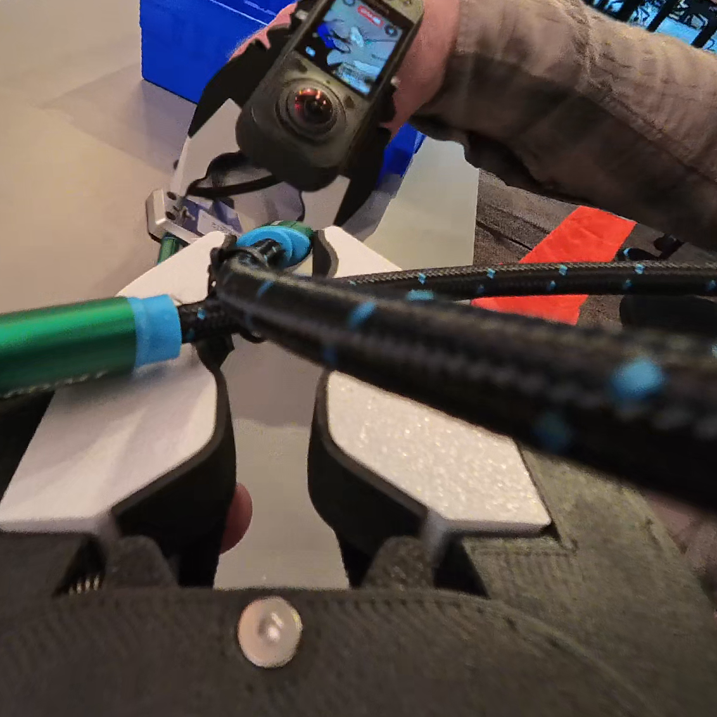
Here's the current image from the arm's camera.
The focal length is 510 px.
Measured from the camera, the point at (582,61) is 0.278 m away.
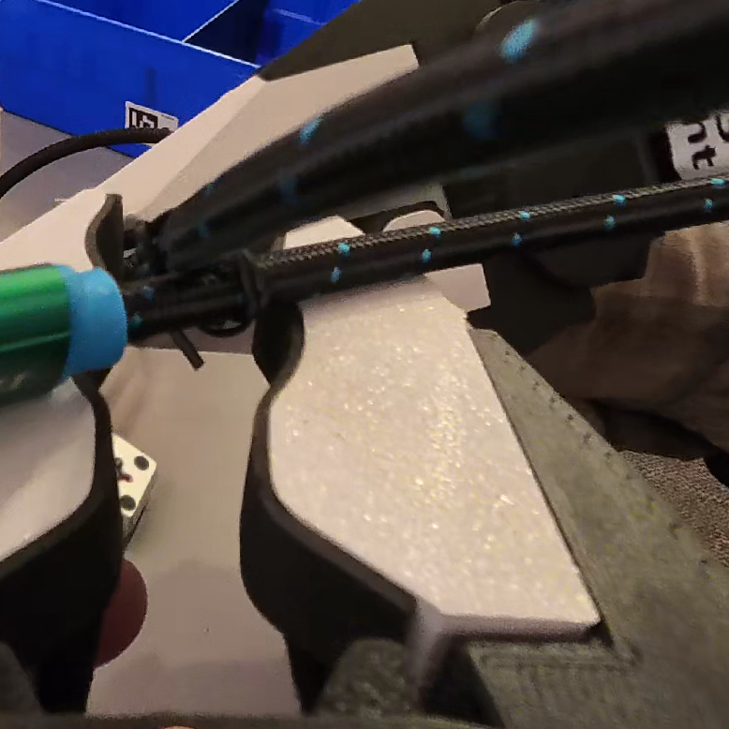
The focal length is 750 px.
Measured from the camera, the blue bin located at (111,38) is 0.424 m away.
